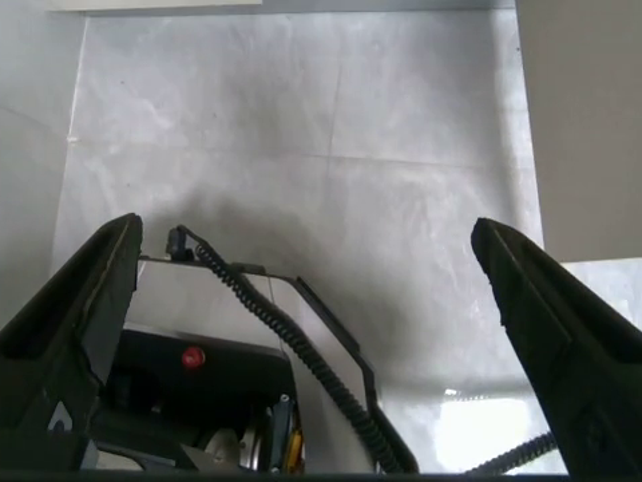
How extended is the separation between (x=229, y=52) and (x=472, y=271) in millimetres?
621

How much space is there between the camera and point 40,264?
0.88 m

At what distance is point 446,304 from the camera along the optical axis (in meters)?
0.76

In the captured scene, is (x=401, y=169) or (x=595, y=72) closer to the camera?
(x=595, y=72)

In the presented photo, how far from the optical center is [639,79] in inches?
15.60

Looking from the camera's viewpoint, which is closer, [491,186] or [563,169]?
[563,169]

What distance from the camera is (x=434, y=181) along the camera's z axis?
0.78 m

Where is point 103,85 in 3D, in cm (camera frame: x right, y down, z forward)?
(-47.6, -34.2, 90.9)

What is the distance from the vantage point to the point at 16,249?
816 millimetres

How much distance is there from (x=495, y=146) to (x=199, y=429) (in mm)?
643

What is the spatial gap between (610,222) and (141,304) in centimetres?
54.6

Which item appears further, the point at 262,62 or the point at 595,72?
the point at 262,62

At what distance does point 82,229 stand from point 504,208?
0.82 m

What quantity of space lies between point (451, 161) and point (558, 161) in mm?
228

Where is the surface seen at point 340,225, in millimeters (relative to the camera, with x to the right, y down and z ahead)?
(32, -28, 801)

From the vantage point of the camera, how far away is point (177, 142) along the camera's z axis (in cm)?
86.9

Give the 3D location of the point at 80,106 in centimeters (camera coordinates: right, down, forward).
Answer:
(-53.2, -29.8, 91.5)

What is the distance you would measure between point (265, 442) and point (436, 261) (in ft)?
1.37

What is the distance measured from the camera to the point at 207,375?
0.56 m

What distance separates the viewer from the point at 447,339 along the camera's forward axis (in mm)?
759

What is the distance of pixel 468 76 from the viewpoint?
0.79 m
